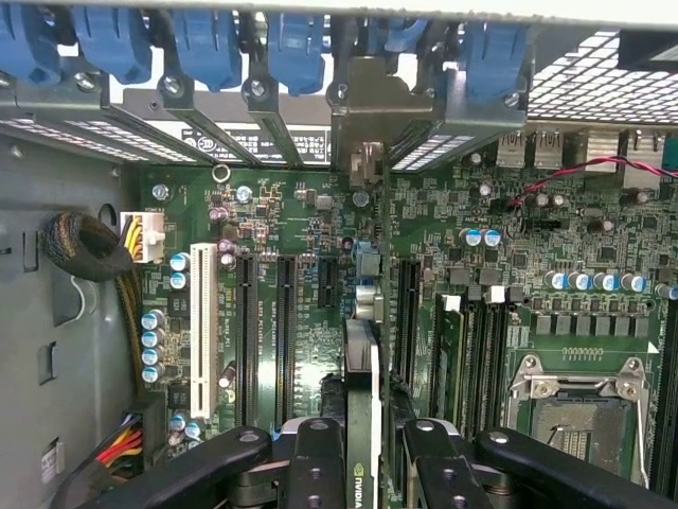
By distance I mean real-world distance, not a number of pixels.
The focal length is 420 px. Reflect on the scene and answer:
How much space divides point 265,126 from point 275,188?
9.1 centimetres

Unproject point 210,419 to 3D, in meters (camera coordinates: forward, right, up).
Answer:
(0.217, -0.067, -0.084)

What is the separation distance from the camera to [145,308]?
212mm

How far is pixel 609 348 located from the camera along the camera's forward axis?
219 millimetres

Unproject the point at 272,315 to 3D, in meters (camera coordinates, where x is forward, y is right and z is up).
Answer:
(0.214, -0.033, -0.029)

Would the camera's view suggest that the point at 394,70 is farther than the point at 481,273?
No

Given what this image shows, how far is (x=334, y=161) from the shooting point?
18.9 cm

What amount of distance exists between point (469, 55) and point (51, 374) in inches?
6.95

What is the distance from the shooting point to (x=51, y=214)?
0.503ft

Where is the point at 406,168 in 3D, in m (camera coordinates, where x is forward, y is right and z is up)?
(0.190, 0.031, 0.042)

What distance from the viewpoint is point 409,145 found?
14.2cm

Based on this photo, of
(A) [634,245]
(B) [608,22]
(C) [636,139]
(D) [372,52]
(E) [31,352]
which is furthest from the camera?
(A) [634,245]

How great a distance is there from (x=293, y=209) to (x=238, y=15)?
0.409ft

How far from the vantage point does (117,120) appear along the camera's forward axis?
0.368 ft

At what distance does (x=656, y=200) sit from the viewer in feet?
0.698

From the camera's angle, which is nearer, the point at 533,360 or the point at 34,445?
the point at 34,445

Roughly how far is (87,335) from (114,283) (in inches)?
1.18

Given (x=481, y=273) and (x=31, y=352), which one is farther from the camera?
(x=481, y=273)

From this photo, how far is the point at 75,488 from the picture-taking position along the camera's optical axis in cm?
16.0

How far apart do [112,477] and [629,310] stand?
0.261 meters

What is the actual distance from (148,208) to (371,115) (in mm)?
146

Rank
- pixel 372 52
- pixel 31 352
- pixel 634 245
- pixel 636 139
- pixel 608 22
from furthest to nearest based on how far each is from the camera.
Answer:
pixel 634 245
pixel 636 139
pixel 31 352
pixel 372 52
pixel 608 22

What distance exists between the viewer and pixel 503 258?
0.214 metres
